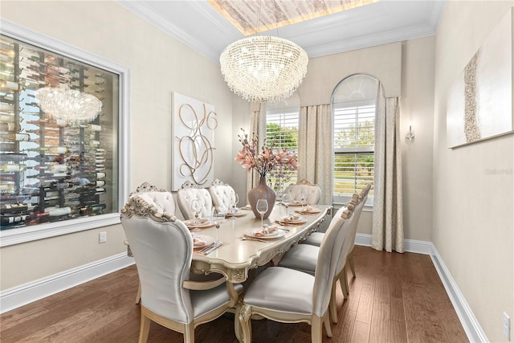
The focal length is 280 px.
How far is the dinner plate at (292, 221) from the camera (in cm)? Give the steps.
Opposite edges: (275, 221), (306, 222)
Real size ≈ 26.9 cm
Size in pixels = √((306 - 275)² + (222 - 221)²) = 31 px
Distance = focal length × real size / size in pixels = 280 × 26.9 / 31 = 243.0 cm
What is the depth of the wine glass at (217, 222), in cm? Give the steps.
Opposite edges: (221, 209), (214, 243)
Real size ≈ 25.8 cm
Size in pixels = √((221 - 214)² + (243 - 209)²) = 35 px
Distance = focal length × real size / size in pixels = 280 × 25.8 / 35 = 206.4 cm
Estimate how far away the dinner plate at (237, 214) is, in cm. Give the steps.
Opposite edges: (224, 214), (247, 213)
Real size ≈ 23.4 cm
Size in pixels = √((247 - 224)² + (214 - 213)²) = 23 px
Distance = focal length × real size / size in pixels = 280 × 23.4 / 23 = 284.9 cm
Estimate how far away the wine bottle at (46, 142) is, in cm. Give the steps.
Opposite edges: (28, 141), (59, 139)
Real size ≈ 29.4 cm
Size in pixels = √((59 - 28)² + (141 - 139)²) = 31 px
Distance = focal length × real size / size in pixels = 280 × 29.4 / 31 = 265.5 cm
